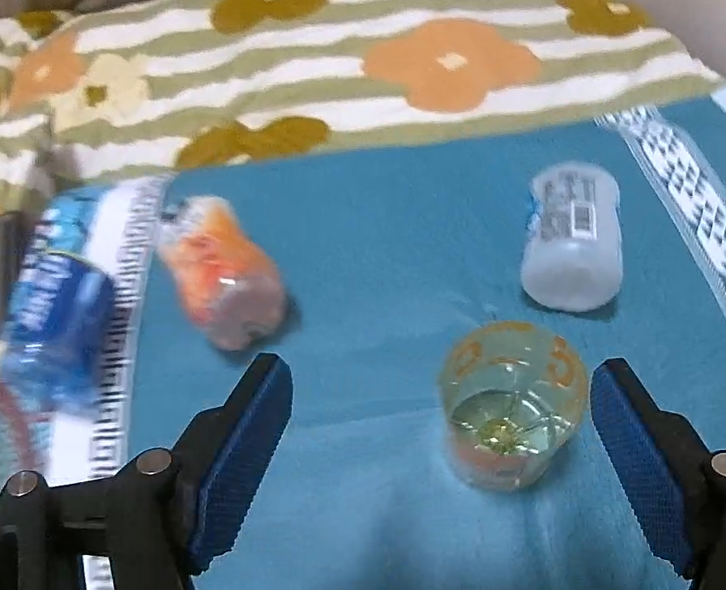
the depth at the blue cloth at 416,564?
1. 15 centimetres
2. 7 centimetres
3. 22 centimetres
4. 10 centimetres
3.
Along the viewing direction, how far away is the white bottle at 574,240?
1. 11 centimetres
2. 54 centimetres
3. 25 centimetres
3.
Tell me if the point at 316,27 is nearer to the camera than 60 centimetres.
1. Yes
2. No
2.
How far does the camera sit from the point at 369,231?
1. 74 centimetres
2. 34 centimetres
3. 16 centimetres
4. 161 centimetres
2.
